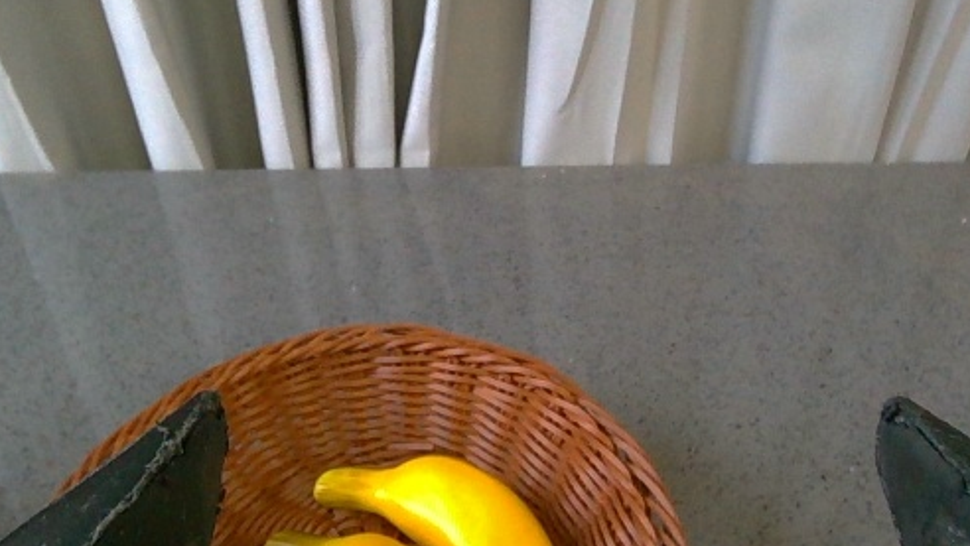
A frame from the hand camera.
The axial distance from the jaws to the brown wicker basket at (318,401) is 20.5cm.
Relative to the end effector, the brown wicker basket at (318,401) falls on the left.
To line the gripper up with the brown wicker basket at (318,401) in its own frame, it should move 8.8cm to the left and 18.0cm down.
